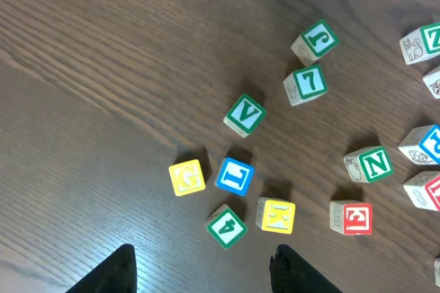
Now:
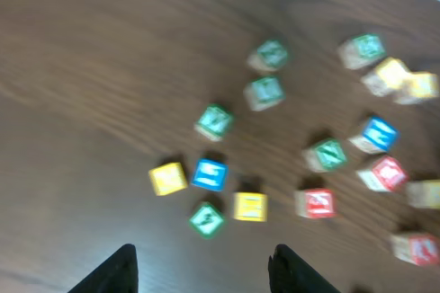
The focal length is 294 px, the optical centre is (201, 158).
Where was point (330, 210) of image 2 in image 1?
[367, 227]
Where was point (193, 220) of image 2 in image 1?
[212, 226]
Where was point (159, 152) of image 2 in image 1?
[179, 144]
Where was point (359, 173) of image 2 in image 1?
[404, 187]
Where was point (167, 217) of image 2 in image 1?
[183, 218]
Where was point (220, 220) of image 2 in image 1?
[241, 229]
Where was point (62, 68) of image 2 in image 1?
[75, 39]
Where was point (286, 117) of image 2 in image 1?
[327, 115]
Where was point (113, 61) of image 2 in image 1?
[134, 35]
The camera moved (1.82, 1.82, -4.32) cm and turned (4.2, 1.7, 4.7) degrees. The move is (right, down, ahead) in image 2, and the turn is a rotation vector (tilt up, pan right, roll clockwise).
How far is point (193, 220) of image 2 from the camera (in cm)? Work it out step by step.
Match in image 1: (212, 226)
Lens distortion: small
Corrected for the turn = (212, 226) rotated by (-4.2, -1.7, -4.7) degrees = (210, 248)
Disparity in y = 248 - 220 = 28 px
Pixels from centre = 248 - 158 = 90 px
Depth = (focal length * move down - pixels from centre * move ahead) / disparity = (294 * 1.82 - 90 * (-4.32)) / 28 = (535.08 - (-388.8)) / 28 = 923.88 / 28 = 33.0 cm
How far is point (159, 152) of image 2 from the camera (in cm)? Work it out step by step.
Match in image 1: (179, 144)
Lens distortion: small
Corrected for the turn = (179, 144) rotated by (-4.2, -1.7, -4.7) degrees = (170, 168)
Disparity in y = 168 - 152 = 16 px
Pixels from centre = 168 - 158 = 10 px
Depth = (focal length * move down - pixels from centre * move ahead) / disparity = (294 * 1.82 - 10 * (-4.32)) / 16 = (535.08 - (-43.2)) / 16 = 578.28 / 16 = 36.1 cm
